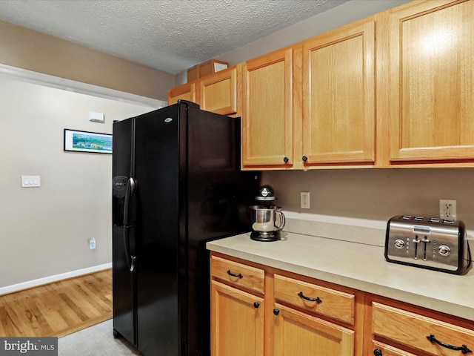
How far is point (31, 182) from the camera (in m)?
3.098
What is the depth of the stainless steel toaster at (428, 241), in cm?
121.7
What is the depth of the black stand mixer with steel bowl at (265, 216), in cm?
175.7
